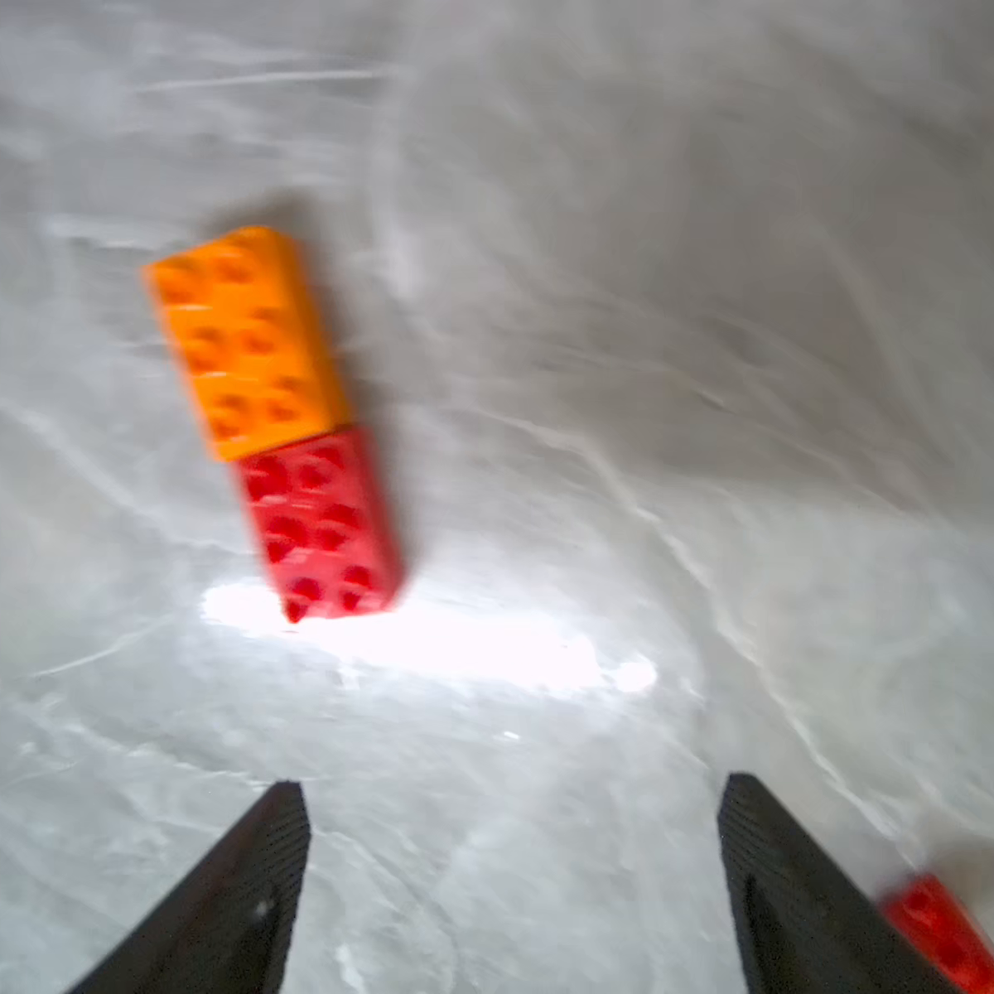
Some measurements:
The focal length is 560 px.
- the red lego brick at x=319, y=515 lateral displacement relative to the gripper: 0.05 m left.
- the orange brick at x=242, y=325 forward separation from fingertips along the approach axis: 0.08 m.
- left-right and up-down from the gripper axis to the orange brick at x=242, y=325: 0.07 m left, then 0.06 m up.
- Aim at the red lego brick at x=319, y=515 image vertical direction: Up.
